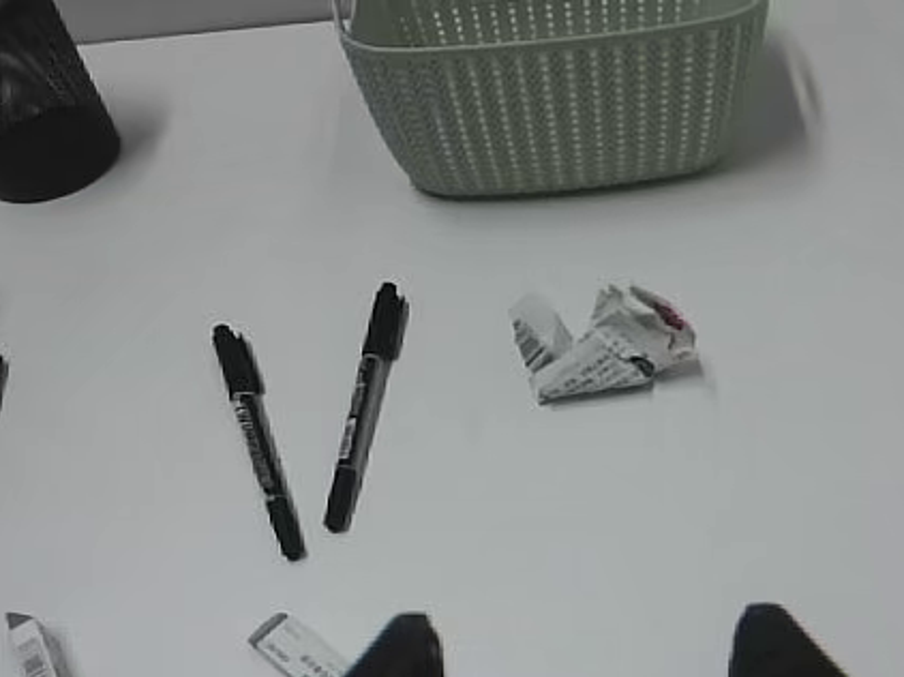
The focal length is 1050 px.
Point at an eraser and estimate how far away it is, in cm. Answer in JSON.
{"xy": [307, 658], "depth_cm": 36.6}
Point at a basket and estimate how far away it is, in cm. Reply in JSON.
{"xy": [555, 97], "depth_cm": 47.7}
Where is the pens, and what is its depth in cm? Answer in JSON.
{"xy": [258, 442], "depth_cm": 43.3}
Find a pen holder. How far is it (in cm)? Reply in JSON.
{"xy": [7, 86], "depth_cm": 53.3}
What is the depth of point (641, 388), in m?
0.446
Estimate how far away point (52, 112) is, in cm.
55.4
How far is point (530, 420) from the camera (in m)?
0.440
